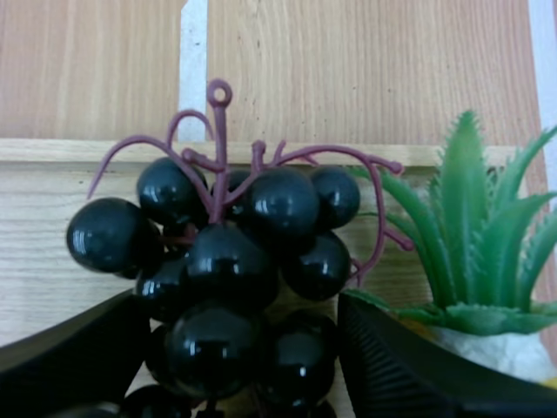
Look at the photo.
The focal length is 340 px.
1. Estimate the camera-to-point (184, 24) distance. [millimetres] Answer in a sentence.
Point (184, 24) lies at roughly 152 mm from the camera.
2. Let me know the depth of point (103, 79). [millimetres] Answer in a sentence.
From the viewpoint of this photo, point (103, 79) is 149 mm away.
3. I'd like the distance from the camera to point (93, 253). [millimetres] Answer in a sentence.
The distance between the lens and point (93, 253) is 87 mm.
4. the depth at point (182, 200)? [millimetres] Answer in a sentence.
The distance between the lens and point (182, 200) is 94 mm.
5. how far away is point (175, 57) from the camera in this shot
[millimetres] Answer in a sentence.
The estimated depth of point (175, 57) from the camera is 151 mm.
